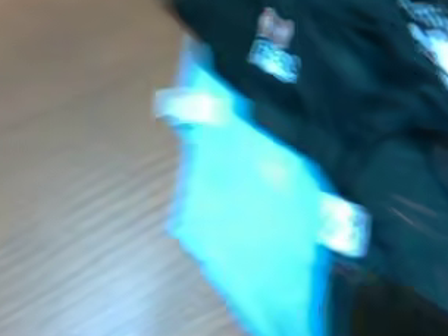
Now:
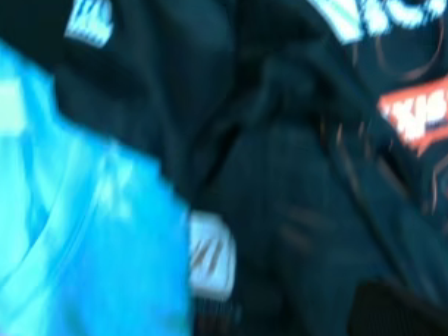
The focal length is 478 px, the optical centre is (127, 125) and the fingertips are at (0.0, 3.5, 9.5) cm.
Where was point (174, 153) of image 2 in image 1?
[331, 154]
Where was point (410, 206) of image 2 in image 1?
out of view
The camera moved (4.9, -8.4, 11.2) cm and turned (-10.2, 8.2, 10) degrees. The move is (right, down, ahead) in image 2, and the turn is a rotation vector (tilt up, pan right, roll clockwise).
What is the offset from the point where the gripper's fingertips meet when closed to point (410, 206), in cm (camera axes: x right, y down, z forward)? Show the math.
Match in image 1: out of view, so can't triangulate
Depth by eye ≈ 21.7 cm
Right of the camera ≈ 13.0 cm
Down from the camera ≈ 3.7 cm
Offset = (right, down, depth) - fingertips = (13.0, 3.7, 21.7) - (0.0, 3.5, 9.5) = (13.0, 0.2, 12.2) cm
If I closed now, would that point be between the fingertips? no
